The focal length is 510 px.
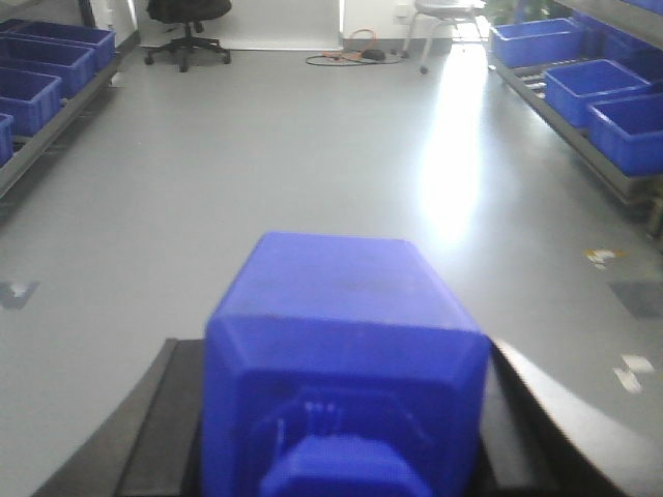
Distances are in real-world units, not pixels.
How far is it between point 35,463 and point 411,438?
1.35 meters

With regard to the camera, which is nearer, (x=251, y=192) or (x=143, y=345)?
(x=143, y=345)

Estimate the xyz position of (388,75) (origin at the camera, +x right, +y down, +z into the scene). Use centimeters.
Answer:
(41.6, -111.7, 369.9)

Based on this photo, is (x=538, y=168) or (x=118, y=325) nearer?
(x=118, y=325)

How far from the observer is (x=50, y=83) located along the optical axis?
2.33 m

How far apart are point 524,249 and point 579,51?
184.4cm

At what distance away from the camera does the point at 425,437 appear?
0.07 m

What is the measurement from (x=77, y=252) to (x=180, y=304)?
518 millimetres

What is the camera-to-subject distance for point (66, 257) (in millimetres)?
1841

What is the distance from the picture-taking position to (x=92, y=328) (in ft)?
4.99

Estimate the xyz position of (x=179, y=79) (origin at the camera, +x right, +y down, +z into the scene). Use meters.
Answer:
(-1.054, -1.056, 3.603)

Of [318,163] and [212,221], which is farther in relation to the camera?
[318,163]

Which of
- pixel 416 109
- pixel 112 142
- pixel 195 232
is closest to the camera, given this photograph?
pixel 195 232

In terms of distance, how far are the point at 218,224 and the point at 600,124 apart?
157.3 cm

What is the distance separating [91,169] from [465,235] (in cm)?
172.1

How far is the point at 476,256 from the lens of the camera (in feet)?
6.11

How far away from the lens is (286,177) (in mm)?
2387

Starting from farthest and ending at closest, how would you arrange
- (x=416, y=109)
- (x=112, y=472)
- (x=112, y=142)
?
(x=416, y=109) > (x=112, y=142) > (x=112, y=472)

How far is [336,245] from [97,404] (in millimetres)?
1394

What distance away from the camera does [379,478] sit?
6.6cm

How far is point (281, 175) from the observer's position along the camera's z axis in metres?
2.40

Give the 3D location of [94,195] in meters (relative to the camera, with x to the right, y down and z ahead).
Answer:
(-1.010, -0.151, 2.213)

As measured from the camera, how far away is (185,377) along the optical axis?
0.09 metres
